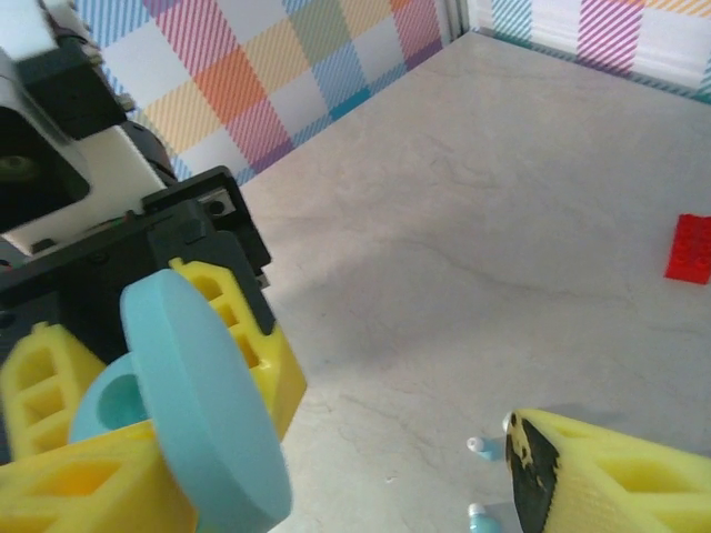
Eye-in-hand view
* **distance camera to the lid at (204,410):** 7.4 cm
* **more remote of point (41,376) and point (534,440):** point (41,376)
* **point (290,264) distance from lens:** 57.6 cm
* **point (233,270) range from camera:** 13.5 cm
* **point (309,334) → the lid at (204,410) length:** 42.9 cm
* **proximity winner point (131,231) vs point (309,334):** point (131,231)
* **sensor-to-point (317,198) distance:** 63.9 cm
